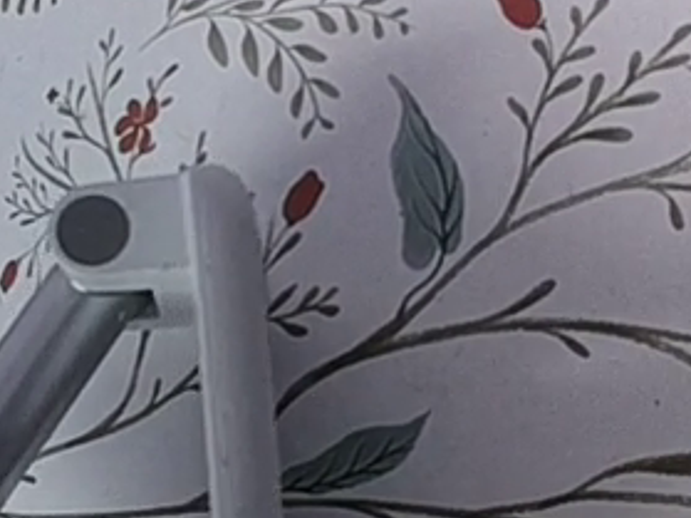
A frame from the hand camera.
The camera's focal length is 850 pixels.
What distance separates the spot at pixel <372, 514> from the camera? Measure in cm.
About 13.2 cm from the camera.
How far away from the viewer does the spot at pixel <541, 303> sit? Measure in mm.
The depth is 124 mm.
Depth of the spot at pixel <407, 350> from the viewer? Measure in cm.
Close to 13.4 cm.
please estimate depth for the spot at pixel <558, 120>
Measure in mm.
Around 126 mm.
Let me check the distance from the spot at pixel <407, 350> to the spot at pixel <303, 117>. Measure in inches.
Approximately 1.8 in.
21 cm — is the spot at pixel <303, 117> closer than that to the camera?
yes
